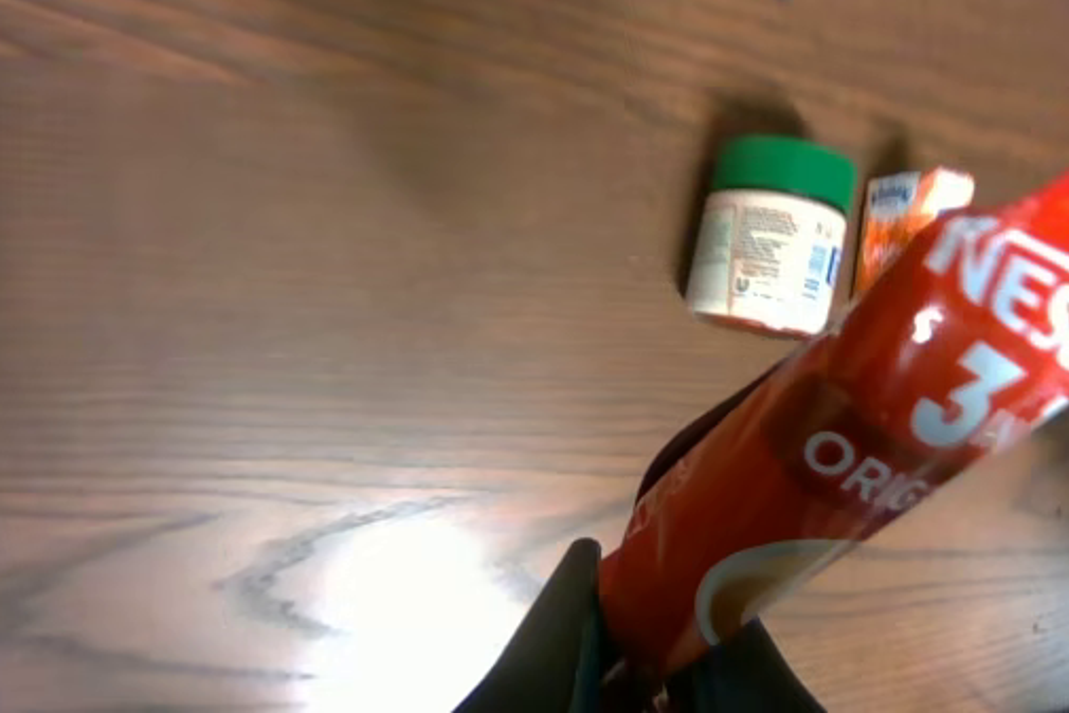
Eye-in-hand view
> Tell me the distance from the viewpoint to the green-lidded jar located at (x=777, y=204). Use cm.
30
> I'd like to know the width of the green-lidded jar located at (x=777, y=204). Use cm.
6
